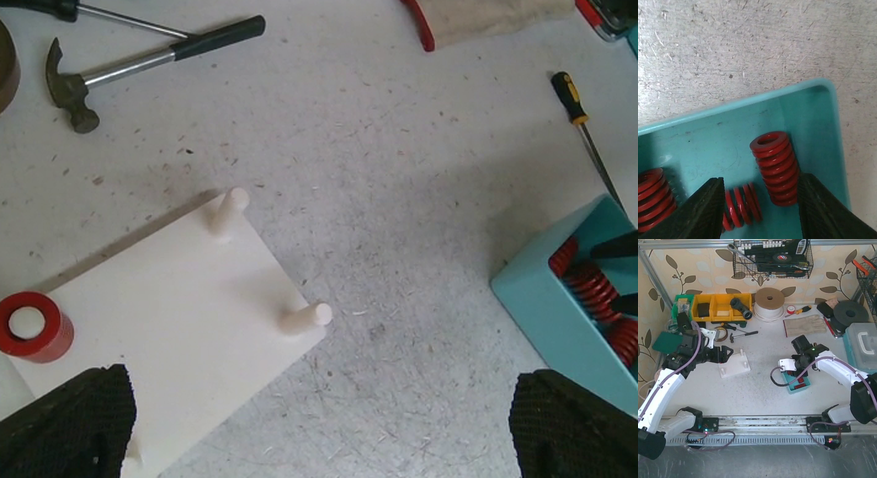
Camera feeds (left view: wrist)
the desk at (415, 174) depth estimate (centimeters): 41
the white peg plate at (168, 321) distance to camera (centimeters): 29
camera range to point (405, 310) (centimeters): 37
